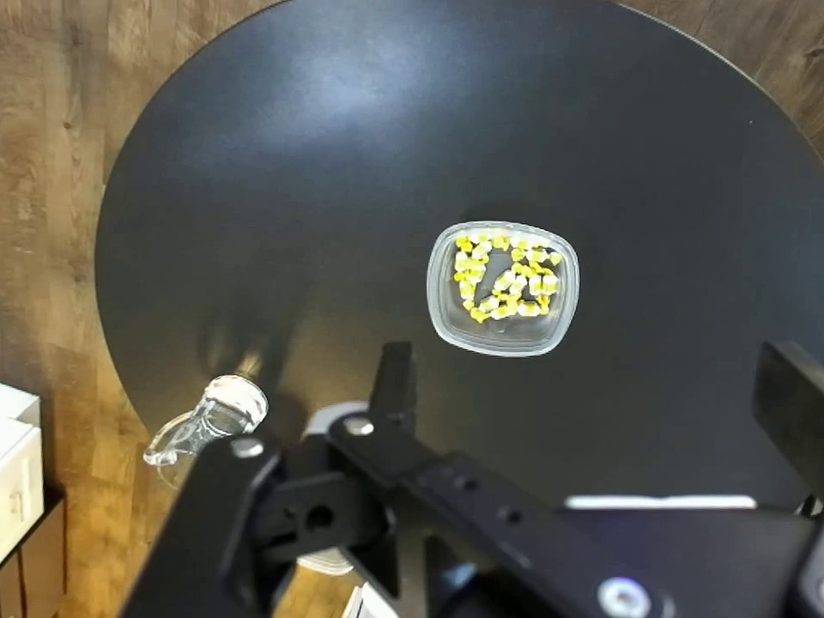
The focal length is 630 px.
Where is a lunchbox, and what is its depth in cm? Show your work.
Pixel: (502, 346)
Endpoints: (426, 283), (579, 295)
Size in pixels = √((579 - 426)² + (295 - 283)²) = 153 px
Actual size ≈ 17.8 cm
Depth = focal length · actual size / size in pixels = 630 · 17.8 / 153 = 73.3 cm
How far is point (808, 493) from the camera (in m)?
0.90
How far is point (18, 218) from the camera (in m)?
1.60
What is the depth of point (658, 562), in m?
0.09
